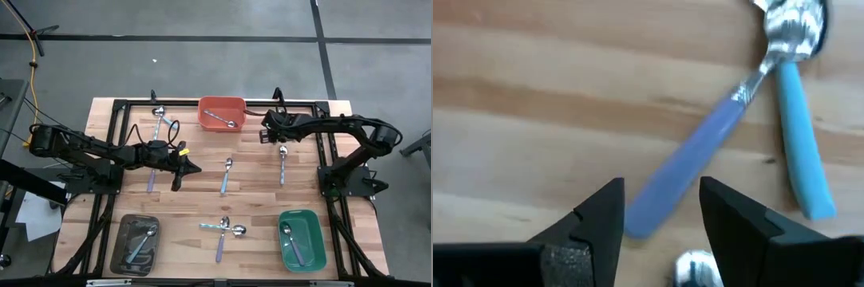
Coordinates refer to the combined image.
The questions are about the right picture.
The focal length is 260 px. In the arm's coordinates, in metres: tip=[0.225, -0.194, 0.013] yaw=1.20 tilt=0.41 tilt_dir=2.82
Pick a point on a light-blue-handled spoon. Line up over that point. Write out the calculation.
Light-blue-handled spoon: pixel (797, 151)
Where the gripper would land: (660, 181)
Error right in the image ≈ 0.072 m
Error up in the image ≈ 0.015 m
Image right, in the arm's axes = (cos(yaw), sin(yaw)) = (cos(1.20), sin(1.20)) = (0.362, 0.932)
Image up, in the arm's axes = (-sin(yaw), cos(yaw)) = (-0.932, 0.362)
Move = error right × image right + error up × image up = 0.072 × (0.362, 0.932) + 0.015 × (-0.932, 0.362) = (0.012, 0.073) m
Target = tip + move = (0.225, -0.194) + (0.012, 0.073) = (0.237, -0.121) m
Distance to move = √(0.012² + 0.073²) = 0.074 m
Already lined up (within 0.02 m)? 0.074 ≥ 0.02, so no
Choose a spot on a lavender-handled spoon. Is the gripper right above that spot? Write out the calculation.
Lavender-handled spoon: pixel (699, 151)
Where the gripper would land: (660, 181)
Error right in the image ≈ 0.021 m
Error up in the image ≈ 0.016 m
Image right, in the arm's axes = (cos(yaw), sin(yaw)) = (cos(1.20), sin(1.20)) = (0.362, 0.932)
Image up, in the arm's axes = (-sin(yaw), cos(yaw)) = (-0.932, 0.362)
Move = error right × image right + error up × image up = 0.021 × (0.362, 0.932) + 0.016 × (-0.932, 0.362) = (-0.007, 0.025) m
Target = tip + move = (0.225, -0.194) + (-0.007, 0.025) = (0.218, -0.169) m
Distance to move = √((-0.007)² + 0.025²) = 0.026 m
Lined up (within 0.02 m)? 0.026 ≥ 0.02, so no
